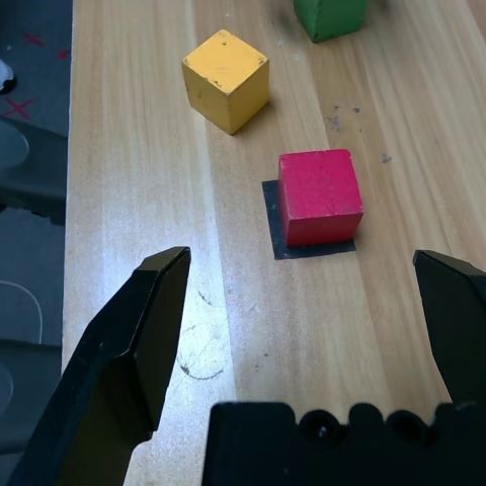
Compared with the green block at 327,19, does the red block at 320,199 have more room between it and the photo's bottom edge? No.
If a printer prints this photo starting from its bottom edge, which of the yellow block at 226,71 or the red block at 320,199 gets printed first? The red block.
To shift the view from the yellow block at 226,71 toward the red block at 320,199, should the camera pan right or left? Right.
A tool is carried from the yellow block at 226,71 straight over to the green block at 327,19. Does it head left or right in the picture? Right.
